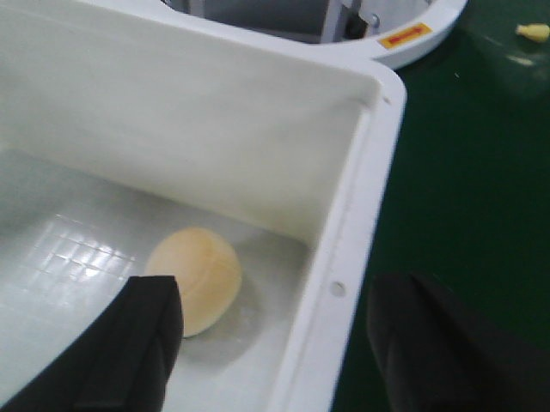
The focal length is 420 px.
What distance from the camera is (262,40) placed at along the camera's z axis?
0.240 meters

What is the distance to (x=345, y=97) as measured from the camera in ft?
0.799

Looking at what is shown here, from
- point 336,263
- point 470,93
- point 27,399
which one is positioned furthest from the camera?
point 470,93

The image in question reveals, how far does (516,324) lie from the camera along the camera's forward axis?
15.54 inches

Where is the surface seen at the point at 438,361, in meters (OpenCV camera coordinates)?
(0.031, 0.032, 0.080)

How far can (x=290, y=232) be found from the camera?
0.403 meters

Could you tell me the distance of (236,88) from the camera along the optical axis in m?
0.265

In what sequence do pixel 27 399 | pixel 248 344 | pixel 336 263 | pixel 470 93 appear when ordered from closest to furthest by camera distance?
pixel 27 399, pixel 336 263, pixel 248 344, pixel 470 93

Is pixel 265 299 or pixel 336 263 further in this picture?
pixel 265 299

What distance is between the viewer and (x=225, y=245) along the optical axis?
35.9 cm

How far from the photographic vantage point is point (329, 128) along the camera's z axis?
26.7cm

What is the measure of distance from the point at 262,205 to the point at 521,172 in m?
0.324

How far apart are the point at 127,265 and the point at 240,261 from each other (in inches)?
4.08

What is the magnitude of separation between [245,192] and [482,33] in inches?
19.42

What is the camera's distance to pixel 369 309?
0.109 m

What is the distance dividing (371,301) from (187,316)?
247 millimetres

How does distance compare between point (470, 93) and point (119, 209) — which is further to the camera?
point (470, 93)

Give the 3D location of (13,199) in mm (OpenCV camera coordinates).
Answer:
(-260, 7, 426)

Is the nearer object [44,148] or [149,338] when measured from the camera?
[149,338]

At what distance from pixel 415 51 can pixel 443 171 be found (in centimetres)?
17.7

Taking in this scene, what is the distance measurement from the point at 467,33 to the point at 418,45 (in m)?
0.127

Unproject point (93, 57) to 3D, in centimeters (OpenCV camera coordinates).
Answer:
(-11.9, -8.9, 28.2)

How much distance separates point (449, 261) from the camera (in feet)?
1.421
